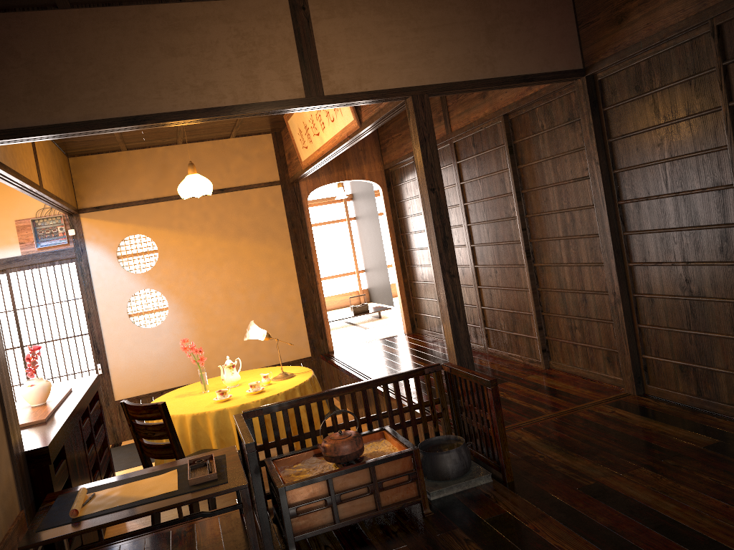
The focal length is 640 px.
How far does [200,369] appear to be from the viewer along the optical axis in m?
5.08

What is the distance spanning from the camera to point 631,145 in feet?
12.2

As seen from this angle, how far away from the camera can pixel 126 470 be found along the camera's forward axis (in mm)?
5686

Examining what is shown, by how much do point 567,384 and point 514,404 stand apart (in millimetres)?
488

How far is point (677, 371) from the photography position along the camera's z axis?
369cm

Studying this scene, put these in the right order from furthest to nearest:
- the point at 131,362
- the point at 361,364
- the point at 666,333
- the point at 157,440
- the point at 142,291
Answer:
the point at 142,291
the point at 131,362
the point at 361,364
the point at 157,440
the point at 666,333

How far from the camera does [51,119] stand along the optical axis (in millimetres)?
3024

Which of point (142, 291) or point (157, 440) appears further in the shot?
point (142, 291)

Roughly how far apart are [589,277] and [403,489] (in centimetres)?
220

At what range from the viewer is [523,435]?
3611 millimetres

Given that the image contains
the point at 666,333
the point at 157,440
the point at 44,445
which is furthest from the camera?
the point at 157,440

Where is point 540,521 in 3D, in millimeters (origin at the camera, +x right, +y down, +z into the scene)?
(709, 1083, 2593)

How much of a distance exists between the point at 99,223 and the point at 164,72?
3.98 m

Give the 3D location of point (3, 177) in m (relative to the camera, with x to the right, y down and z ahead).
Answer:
(-2.23, -0.48, 3.89)

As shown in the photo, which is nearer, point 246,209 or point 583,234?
point 583,234

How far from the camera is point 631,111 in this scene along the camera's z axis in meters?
3.67

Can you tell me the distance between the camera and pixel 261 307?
282 inches

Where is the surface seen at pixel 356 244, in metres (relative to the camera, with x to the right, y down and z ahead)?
(-0.27, -0.31, 16.34)

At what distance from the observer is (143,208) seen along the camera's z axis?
681 centimetres

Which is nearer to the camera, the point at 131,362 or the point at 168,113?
the point at 168,113

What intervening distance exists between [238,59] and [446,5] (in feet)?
4.08

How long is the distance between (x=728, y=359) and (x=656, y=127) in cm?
130

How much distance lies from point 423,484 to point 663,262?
1919 millimetres
